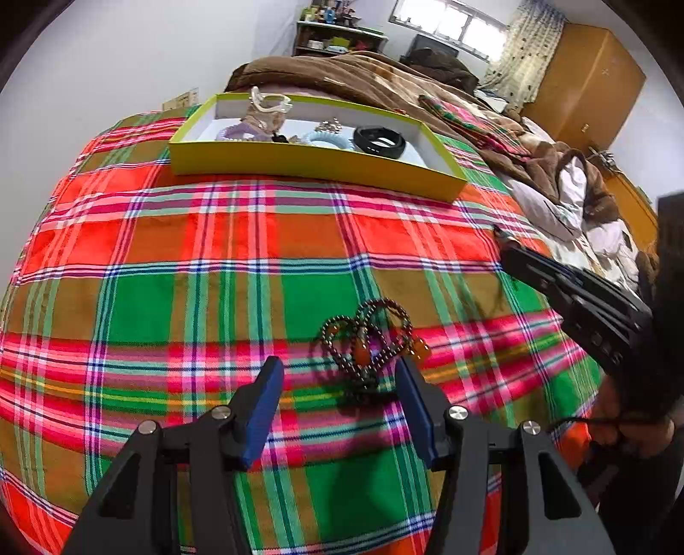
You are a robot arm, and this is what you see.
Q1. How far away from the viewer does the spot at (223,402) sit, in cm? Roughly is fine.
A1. ~11cm

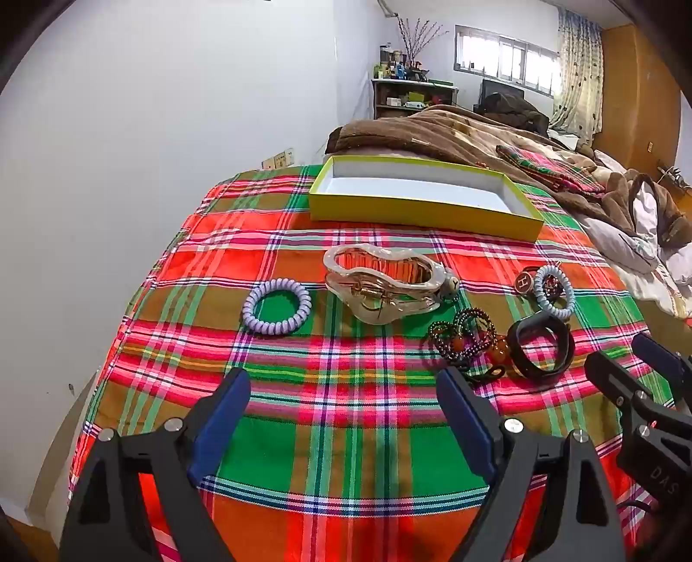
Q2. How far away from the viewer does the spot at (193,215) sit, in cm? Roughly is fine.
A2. ~34cm

